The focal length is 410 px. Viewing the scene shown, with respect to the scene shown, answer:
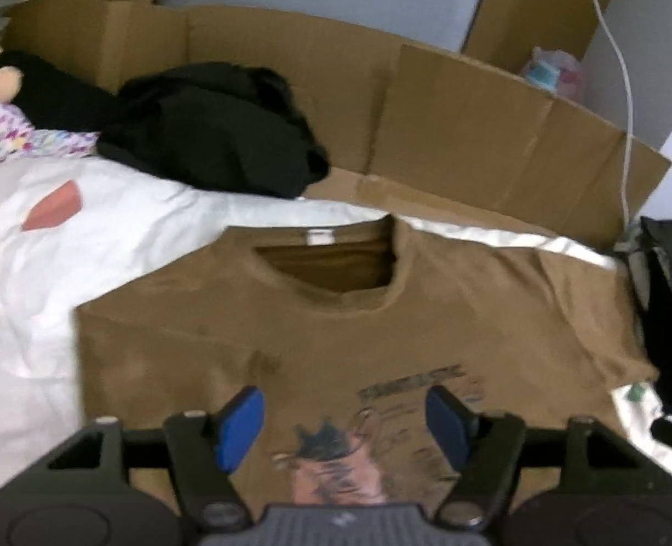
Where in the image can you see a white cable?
(629, 93)

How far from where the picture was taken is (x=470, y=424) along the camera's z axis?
94 mm

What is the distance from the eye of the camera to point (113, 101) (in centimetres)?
50.3

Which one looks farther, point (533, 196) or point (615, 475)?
point (533, 196)

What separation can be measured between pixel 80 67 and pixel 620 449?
2.371 ft

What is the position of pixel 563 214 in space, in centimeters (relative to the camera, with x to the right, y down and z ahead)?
(36.6, -10.0, 57.9)

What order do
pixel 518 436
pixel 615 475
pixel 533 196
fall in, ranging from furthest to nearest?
pixel 533 196 > pixel 518 436 > pixel 615 475

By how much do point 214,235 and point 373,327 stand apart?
0.667 ft

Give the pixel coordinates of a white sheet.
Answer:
(6, 295)

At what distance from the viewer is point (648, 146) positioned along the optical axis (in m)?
0.442

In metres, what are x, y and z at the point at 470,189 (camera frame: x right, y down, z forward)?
(0.205, -0.129, 0.591)

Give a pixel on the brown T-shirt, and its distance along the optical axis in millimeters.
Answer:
(324, 327), 392 millimeters

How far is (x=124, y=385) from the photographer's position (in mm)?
308

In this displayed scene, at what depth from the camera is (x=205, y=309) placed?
37.4cm

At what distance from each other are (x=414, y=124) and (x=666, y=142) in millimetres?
395

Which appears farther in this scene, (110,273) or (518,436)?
(110,273)

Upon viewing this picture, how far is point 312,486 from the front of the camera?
0.982 feet

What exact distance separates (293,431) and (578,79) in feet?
2.319

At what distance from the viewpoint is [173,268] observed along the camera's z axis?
15.39 inches

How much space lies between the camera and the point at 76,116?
0.488 metres
